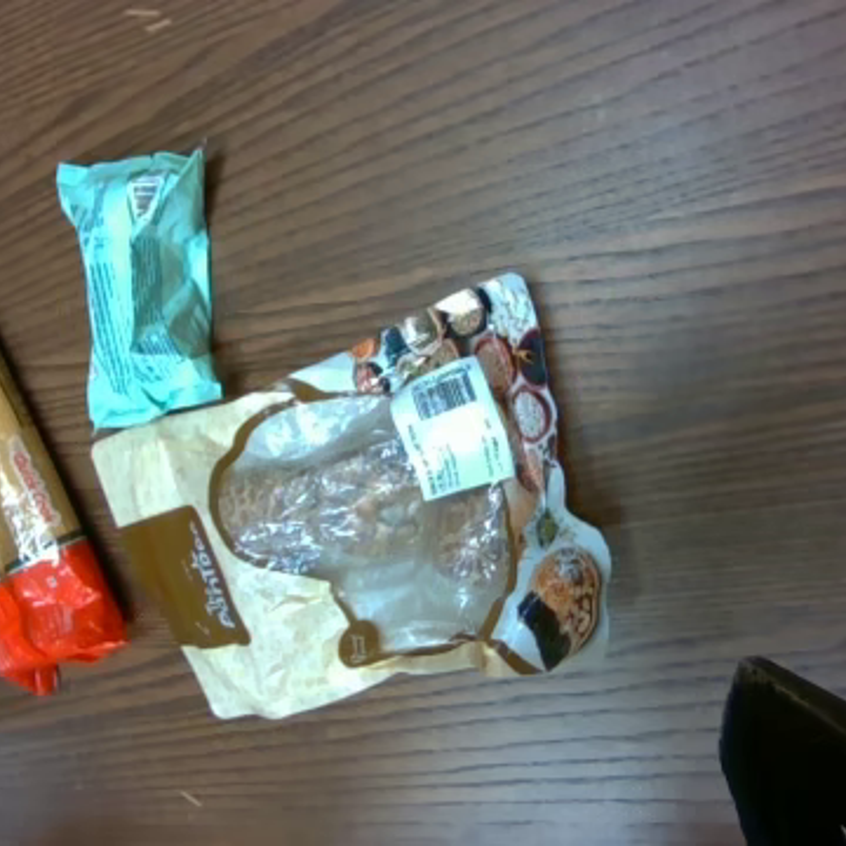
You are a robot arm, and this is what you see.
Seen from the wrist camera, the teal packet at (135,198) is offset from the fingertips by 94mm left.
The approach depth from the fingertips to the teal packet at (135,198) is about 265mm.
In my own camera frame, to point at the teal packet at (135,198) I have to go up.
